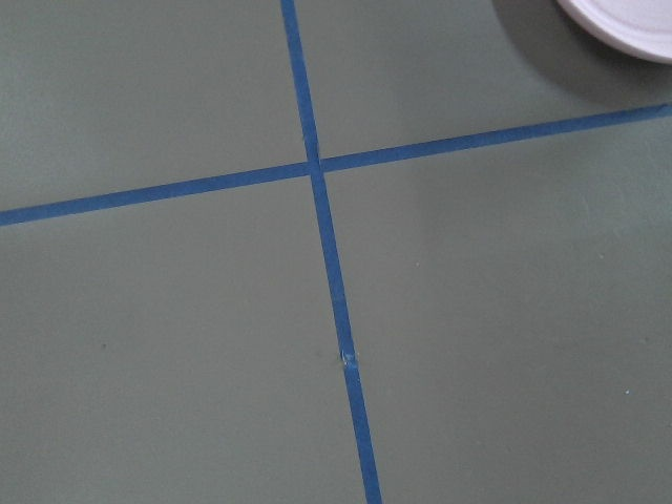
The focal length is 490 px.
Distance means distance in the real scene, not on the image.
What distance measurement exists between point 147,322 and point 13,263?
0.101 meters

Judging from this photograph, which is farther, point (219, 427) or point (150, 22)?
point (150, 22)

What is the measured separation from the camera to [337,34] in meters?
0.359

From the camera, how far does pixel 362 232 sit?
0.344 metres

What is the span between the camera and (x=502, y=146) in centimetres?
35.5

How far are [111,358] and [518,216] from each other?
0.977 feet

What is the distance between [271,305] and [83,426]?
147mm

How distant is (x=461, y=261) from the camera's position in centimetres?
34.4

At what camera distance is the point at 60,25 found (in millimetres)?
352

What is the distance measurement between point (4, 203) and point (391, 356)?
28.7 centimetres

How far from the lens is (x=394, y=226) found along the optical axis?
34.5 cm

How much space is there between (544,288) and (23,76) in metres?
0.400

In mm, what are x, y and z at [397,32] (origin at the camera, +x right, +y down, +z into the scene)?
(45, -165, 361)

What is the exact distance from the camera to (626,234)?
351mm

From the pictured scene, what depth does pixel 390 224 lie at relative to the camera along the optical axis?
34.5 centimetres

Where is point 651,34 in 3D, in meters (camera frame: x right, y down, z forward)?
(0.231, -0.162, 0.356)

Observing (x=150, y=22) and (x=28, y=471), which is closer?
(x=28, y=471)

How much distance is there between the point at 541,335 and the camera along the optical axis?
13.41 inches

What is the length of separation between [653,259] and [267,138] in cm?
29.0

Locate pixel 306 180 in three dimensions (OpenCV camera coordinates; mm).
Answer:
(-22, -53, 346)
